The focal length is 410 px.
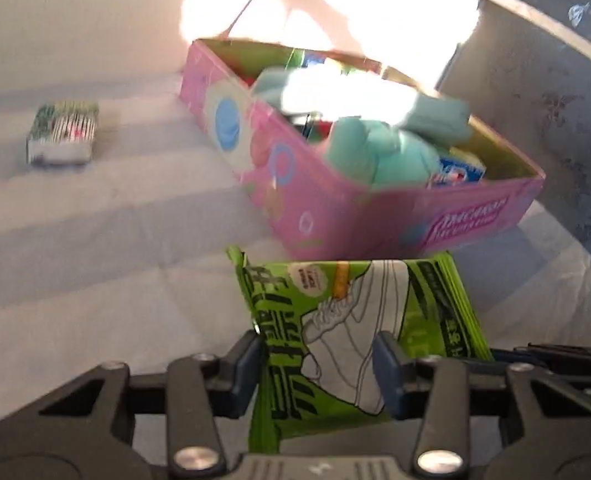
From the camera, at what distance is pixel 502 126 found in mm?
653

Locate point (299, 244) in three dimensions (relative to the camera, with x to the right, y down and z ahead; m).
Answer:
(0.003, 0.003, 0.282)

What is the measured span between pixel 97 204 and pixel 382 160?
0.679 ft

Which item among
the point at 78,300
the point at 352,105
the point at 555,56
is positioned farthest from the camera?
the point at 555,56

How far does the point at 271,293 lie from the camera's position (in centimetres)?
15.0

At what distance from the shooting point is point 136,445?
156 millimetres

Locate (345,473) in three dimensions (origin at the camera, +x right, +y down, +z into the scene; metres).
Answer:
(0.008, 0.038, 0.060)

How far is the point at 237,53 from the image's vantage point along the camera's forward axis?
0.45 m

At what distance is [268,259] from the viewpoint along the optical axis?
0.896 feet

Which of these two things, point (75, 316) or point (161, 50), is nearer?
point (75, 316)

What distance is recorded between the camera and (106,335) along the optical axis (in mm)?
194

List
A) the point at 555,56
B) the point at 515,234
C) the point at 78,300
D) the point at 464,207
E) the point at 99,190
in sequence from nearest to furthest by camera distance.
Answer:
the point at 78,300
the point at 99,190
the point at 464,207
the point at 515,234
the point at 555,56

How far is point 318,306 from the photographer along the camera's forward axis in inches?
5.90

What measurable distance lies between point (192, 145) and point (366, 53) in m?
0.46

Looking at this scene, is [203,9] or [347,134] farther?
[203,9]

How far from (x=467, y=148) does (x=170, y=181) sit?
1.213ft

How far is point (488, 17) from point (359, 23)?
0.794 feet

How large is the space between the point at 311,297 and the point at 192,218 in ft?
0.51

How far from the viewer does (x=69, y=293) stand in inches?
8.03

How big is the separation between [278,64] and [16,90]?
32.1 cm

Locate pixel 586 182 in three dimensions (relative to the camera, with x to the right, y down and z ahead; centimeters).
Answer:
(48.1, -9.9, 55.8)

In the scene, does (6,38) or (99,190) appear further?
(6,38)

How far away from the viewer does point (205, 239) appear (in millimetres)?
270
